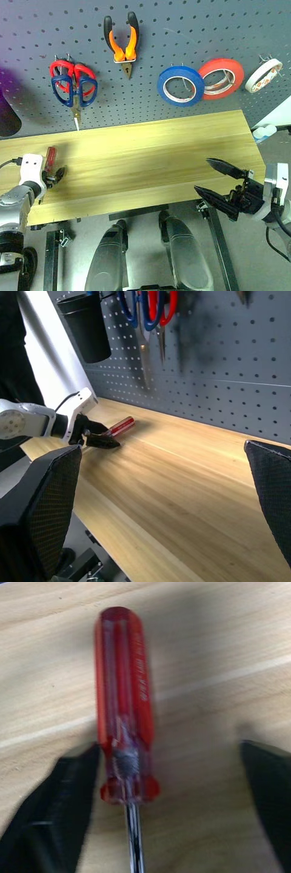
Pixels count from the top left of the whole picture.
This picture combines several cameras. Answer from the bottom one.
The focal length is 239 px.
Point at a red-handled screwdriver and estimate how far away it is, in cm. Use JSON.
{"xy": [125, 704], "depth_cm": 10.0}
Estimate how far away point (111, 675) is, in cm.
10.5
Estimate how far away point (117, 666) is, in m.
0.106
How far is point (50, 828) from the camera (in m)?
0.061
